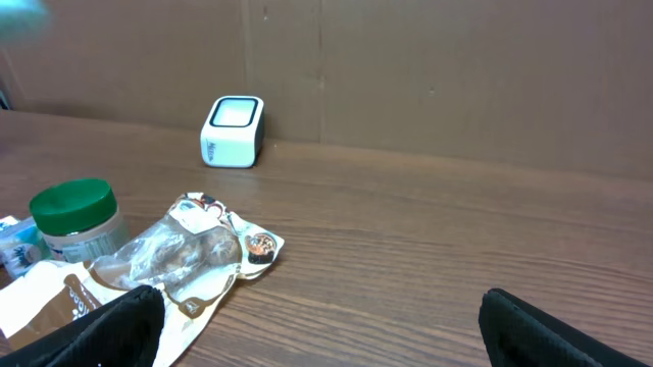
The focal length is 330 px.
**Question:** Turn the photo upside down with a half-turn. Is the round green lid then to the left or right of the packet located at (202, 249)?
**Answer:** right

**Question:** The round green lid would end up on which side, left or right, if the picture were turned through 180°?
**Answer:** right

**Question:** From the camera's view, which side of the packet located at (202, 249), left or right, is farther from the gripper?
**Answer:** left

